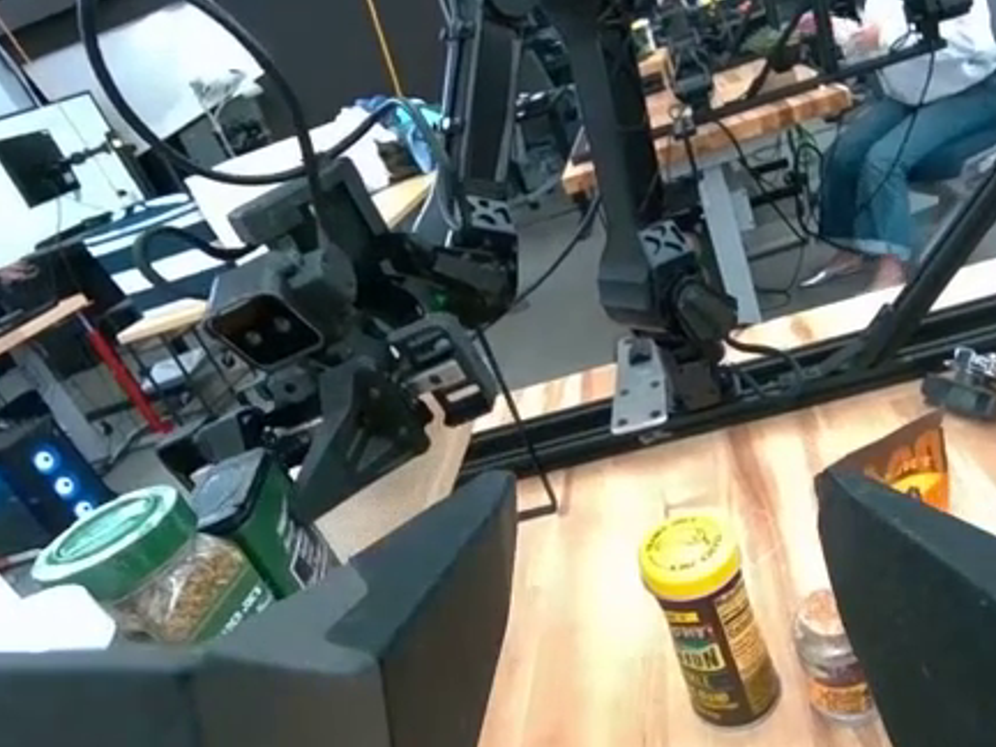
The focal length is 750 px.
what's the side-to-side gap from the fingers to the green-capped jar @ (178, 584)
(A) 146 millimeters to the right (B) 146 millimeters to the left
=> (B)
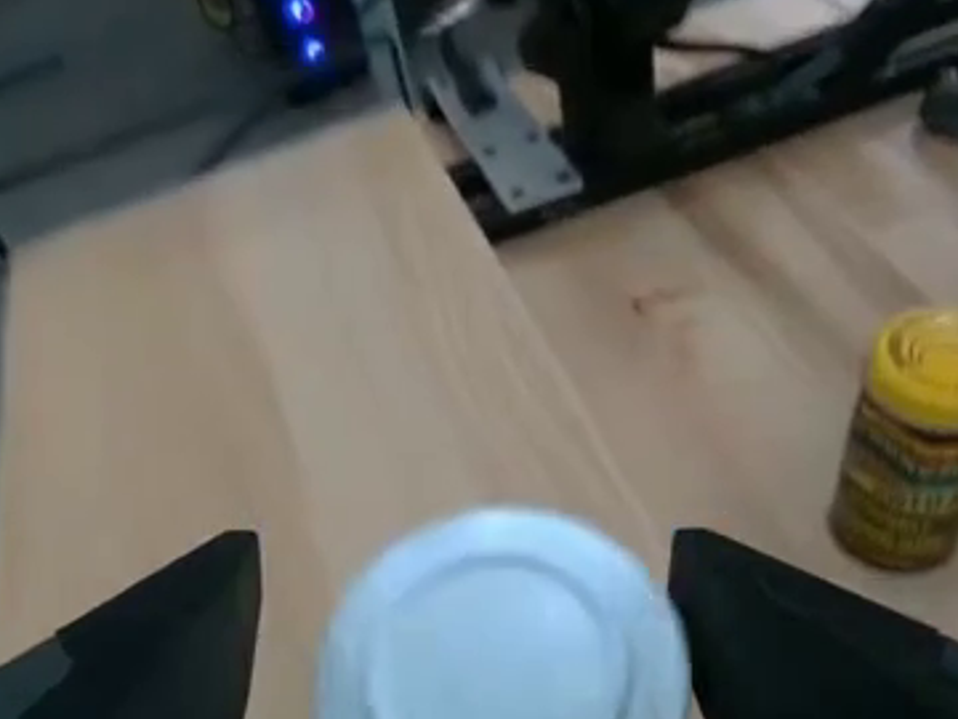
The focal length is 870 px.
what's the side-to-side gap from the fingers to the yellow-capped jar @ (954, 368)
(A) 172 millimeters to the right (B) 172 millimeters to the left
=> (A)
